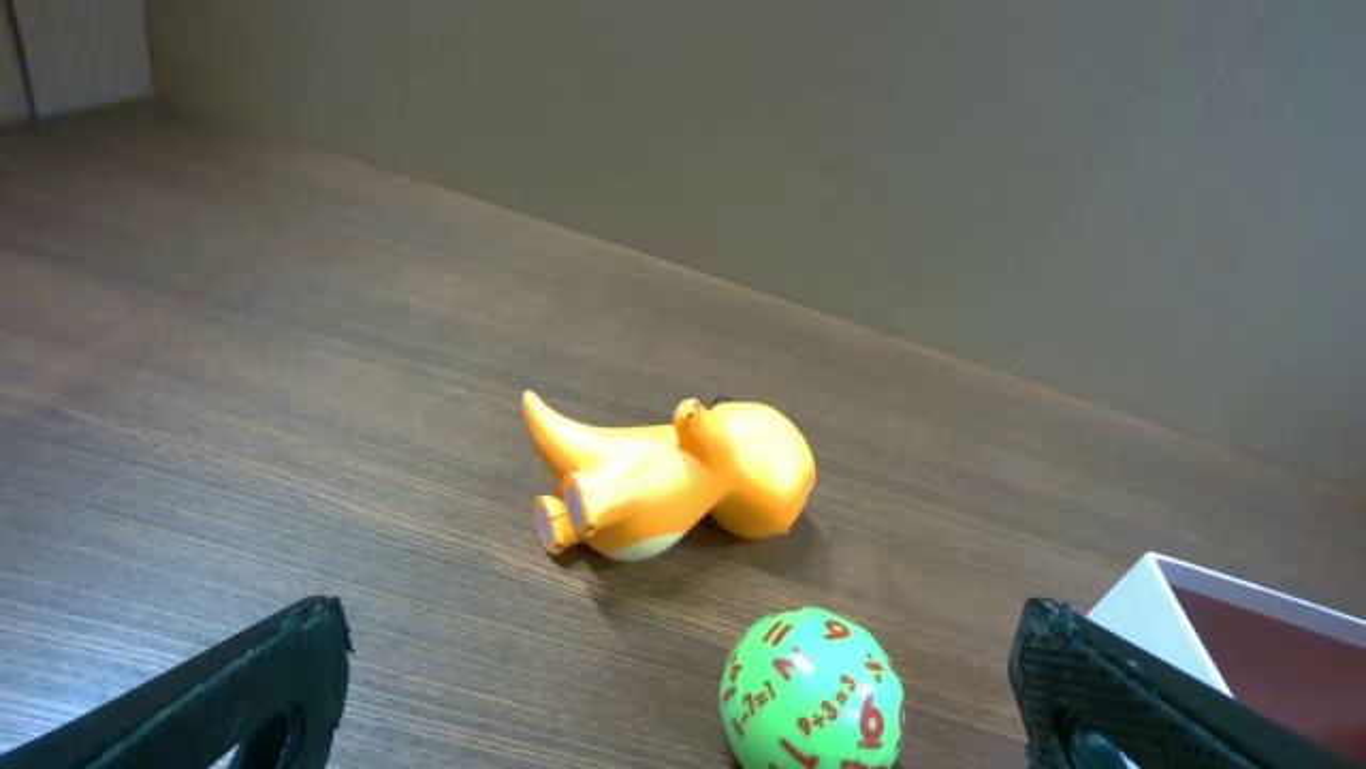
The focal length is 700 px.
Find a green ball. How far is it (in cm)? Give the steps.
Pixel: (814, 705)
Opposite edges: (720, 687), (901, 687)
Size in the image = 901 - 720 = 181 px
True size ≈ 6.3 cm
Depth = focal length × true size / size in the image = 700 × 6.3 / 181 = 24.4 cm
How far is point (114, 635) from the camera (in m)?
0.23
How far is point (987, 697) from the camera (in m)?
0.32
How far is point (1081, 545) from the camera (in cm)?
44.5
